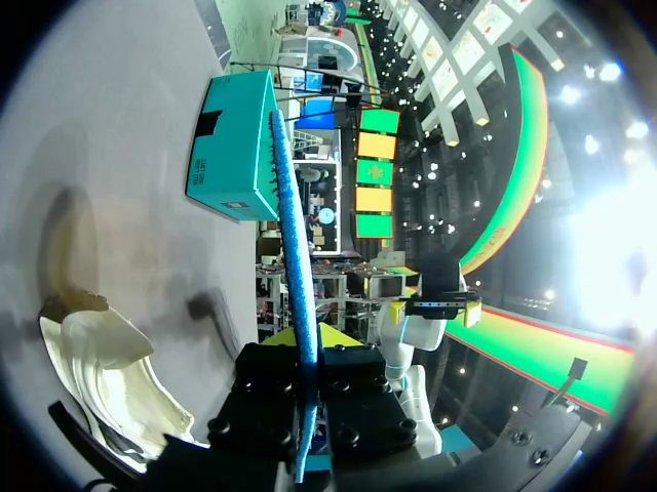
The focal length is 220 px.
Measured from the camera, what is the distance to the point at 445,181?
16.299 ft

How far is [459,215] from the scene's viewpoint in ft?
14.934

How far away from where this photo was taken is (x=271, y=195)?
71.8cm

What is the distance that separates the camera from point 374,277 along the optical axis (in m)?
2.439

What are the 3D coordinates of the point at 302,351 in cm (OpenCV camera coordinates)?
(-0.6, 3.6, 6.9)

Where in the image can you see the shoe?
[107, 365]

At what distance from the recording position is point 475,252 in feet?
13.284

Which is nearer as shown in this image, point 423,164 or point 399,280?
point 399,280

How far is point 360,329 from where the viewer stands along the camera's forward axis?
2.576m

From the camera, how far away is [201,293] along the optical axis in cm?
41.8

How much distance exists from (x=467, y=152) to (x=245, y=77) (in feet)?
18.059

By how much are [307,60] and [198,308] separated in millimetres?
6528

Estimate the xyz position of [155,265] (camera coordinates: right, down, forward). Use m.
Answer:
(-0.251, 0.031, 0.259)

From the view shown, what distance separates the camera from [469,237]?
422.6 cm

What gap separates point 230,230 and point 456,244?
541.7cm

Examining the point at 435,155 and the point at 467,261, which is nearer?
the point at 467,261

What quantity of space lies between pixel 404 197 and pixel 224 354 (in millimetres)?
6757

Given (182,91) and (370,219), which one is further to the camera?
(370,219)

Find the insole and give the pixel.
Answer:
(287, 235)
